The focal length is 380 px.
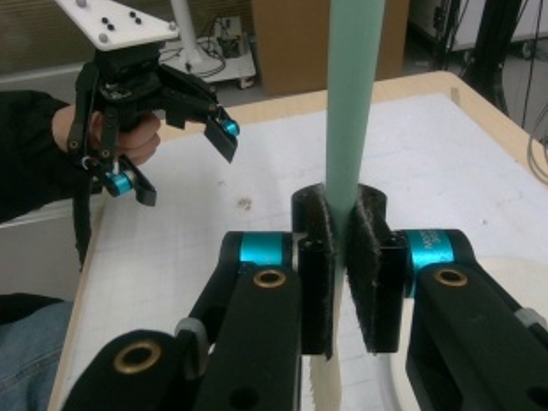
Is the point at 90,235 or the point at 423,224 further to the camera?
the point at 90,235

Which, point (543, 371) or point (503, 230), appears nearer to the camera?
point (543, 371)

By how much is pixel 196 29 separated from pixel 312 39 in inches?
34.95

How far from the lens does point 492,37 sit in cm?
121.1

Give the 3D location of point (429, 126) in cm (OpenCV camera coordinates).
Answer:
(21.9, -11.2, 52.7)

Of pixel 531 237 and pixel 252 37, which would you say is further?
pixel 252 37

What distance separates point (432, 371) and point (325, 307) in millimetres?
24

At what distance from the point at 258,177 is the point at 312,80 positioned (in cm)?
159.5

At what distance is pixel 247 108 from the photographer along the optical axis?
0.649 meters

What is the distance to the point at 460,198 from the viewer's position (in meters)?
0.416

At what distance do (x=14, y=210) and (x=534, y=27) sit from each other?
2465mm

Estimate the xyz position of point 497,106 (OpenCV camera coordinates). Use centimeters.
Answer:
(81.6, -36.0, 134.0)

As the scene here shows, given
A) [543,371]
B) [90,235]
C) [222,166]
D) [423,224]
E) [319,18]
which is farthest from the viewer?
[319,18]

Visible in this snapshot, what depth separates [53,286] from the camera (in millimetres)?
1289

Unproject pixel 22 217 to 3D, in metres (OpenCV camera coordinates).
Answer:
(-0.989, 0.048, 1.559)

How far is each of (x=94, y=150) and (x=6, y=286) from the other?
4.253 feet

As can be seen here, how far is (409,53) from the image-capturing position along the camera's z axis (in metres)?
2.163

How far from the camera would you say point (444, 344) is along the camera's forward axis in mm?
59

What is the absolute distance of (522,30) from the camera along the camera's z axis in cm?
195.2

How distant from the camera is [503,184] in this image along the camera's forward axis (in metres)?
0.425

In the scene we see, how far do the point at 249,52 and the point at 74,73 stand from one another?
3.733 feet

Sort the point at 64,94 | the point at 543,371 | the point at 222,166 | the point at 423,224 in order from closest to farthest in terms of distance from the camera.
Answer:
1. the point at 543,371
2. the point at 423,224
3. the point at 222,166
4. the point at 64,94

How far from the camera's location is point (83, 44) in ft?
7.911
